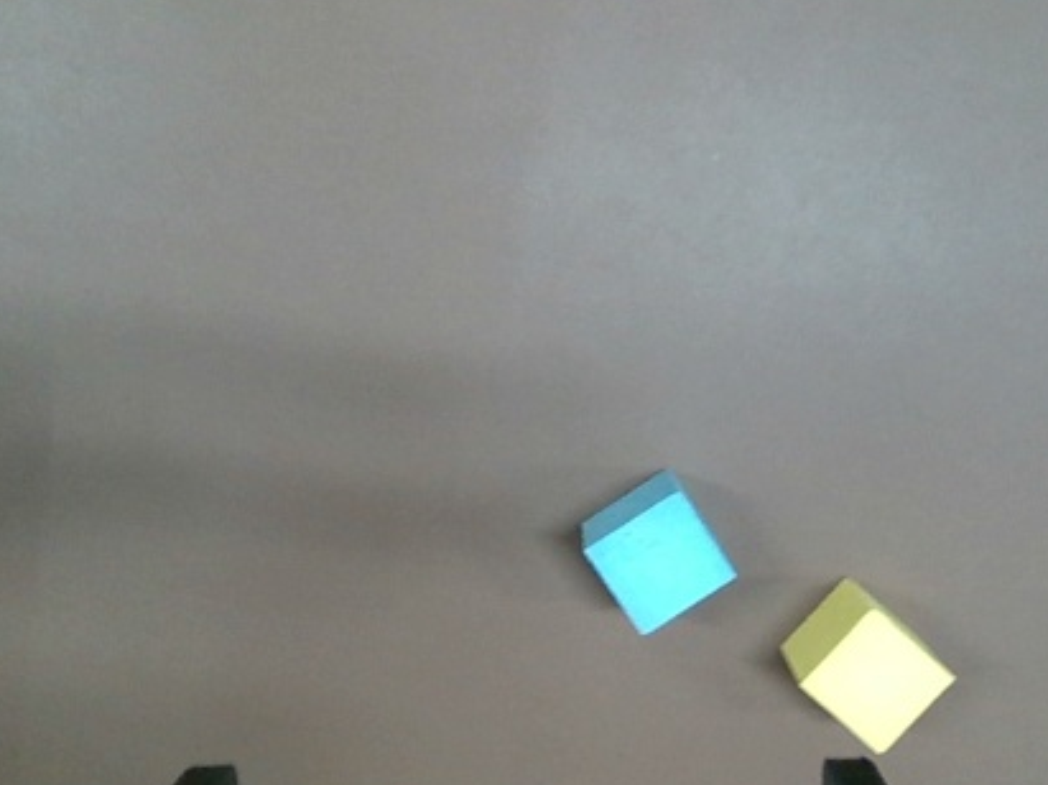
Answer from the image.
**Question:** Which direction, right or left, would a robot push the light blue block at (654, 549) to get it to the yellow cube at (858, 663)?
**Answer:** right

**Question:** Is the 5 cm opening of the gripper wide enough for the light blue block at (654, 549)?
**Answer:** No.

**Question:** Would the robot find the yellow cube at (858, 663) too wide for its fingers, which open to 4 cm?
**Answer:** Yes.

